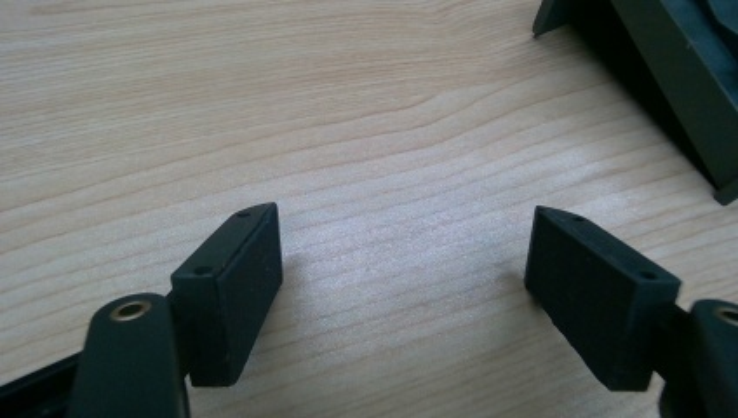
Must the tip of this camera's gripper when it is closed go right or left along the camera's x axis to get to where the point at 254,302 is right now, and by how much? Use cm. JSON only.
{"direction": "left", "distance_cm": 3.3}

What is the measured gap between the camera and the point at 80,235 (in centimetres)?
11.1

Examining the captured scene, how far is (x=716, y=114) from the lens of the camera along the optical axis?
4.39 inches

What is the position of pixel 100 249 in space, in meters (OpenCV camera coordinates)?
(-0.078, 0.012, 0.109)

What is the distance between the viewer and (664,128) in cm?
13.4

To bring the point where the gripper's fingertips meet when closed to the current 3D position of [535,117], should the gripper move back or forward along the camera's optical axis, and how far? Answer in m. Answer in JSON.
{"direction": "forward", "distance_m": 0.023}

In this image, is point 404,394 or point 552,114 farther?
point 552,114

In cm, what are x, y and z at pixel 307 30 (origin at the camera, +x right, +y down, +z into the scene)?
(-2.5, -7.5, 15.8)

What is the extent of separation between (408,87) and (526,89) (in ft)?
0.15

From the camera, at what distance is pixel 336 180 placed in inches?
4.81

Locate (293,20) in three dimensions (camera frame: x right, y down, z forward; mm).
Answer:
(-32, -81, 161)

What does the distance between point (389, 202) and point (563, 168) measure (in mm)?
60

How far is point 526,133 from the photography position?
132mm

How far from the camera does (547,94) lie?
141mm

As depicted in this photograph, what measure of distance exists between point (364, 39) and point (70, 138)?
0.11m

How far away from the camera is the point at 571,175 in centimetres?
12.4

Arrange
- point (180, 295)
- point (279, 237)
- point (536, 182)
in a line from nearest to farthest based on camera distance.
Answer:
1. point (180, 295)
2. point (279, 237)
3. point (536, 182)

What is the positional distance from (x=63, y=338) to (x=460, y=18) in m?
0.18

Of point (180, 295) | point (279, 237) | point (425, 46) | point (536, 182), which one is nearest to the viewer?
point (180, 295)

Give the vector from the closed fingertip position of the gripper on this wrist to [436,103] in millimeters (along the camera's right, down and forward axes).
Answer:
(15, -45, 26)

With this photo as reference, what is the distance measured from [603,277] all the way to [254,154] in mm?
104

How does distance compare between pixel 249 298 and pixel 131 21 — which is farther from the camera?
pixel 131 21

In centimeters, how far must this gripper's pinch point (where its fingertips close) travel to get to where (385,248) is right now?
0.7

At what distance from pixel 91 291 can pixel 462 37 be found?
0.16 meters

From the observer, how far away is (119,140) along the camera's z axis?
0.13 metres

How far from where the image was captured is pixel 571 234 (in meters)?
0.07

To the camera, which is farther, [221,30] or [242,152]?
[221,30]
